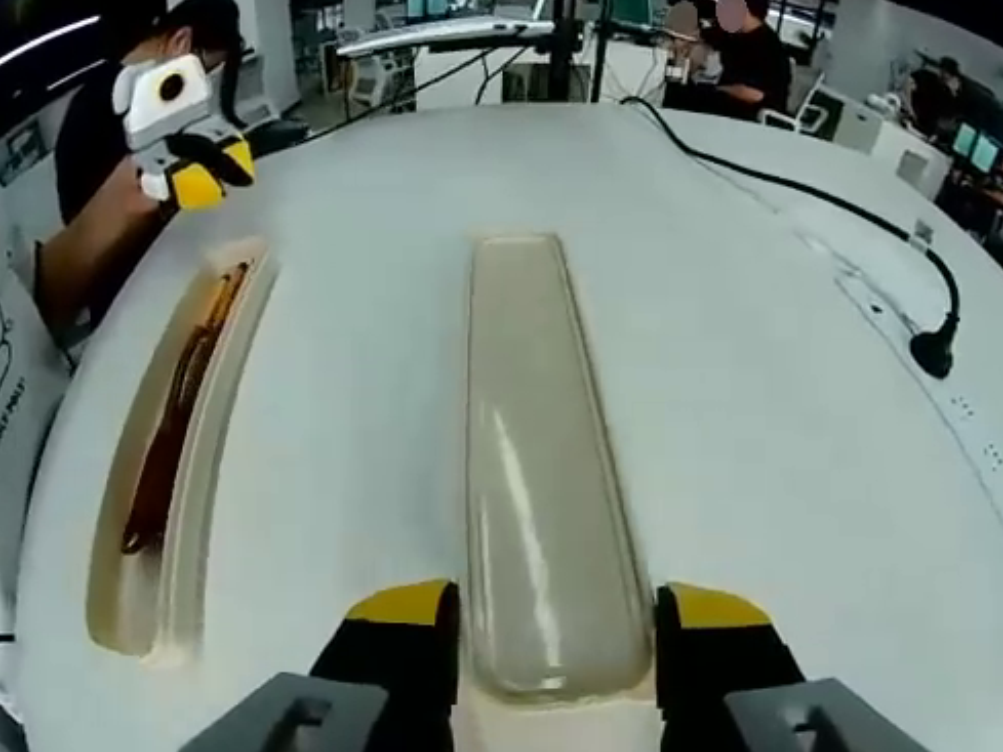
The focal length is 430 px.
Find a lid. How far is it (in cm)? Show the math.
Position in the image: (548, 455)
Edges: (466, 473), (614, 464)
Span in pixels = √((614 - 466)² + (473 - 464)²) = 148 px
True span ≈ 5.1 cm
Depth = focal length × true span / span in pixels = 430 × 5.1 / 148 = 14.8 cm
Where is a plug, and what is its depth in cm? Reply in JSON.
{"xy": [930, 343], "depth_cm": 21.1}
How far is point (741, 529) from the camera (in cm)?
14.5
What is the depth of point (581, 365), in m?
0.181
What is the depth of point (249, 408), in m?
0.160
